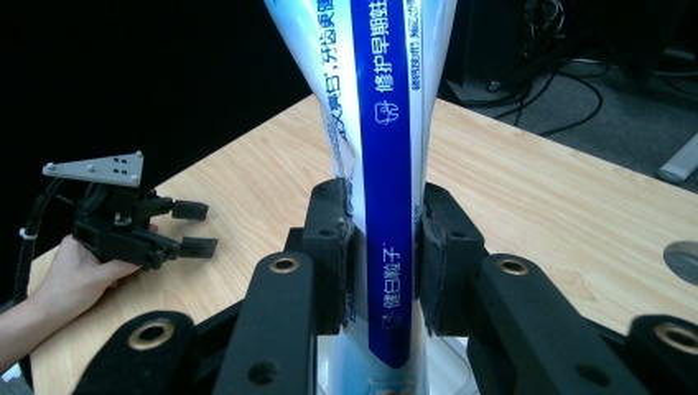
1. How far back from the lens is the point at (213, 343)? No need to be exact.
7 centimeters
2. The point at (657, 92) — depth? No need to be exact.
140 centimeters
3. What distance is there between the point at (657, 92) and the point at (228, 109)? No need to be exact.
162 centimeters
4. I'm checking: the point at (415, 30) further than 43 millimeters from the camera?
yes
